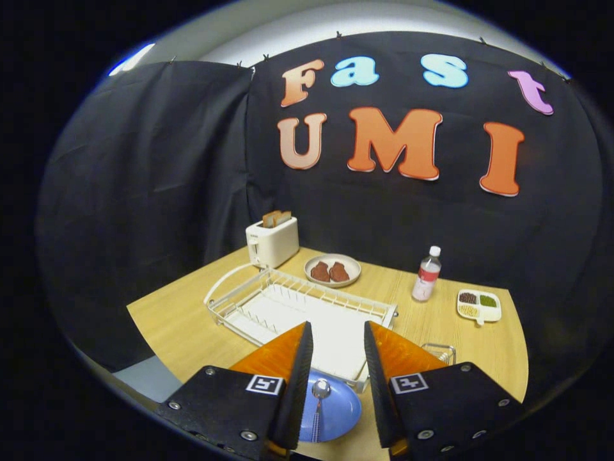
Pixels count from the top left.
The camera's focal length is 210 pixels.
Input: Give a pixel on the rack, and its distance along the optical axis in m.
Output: 305,307, 0.511 m
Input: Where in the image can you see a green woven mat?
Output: no green woven mat in this image
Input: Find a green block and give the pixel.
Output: no green block in view
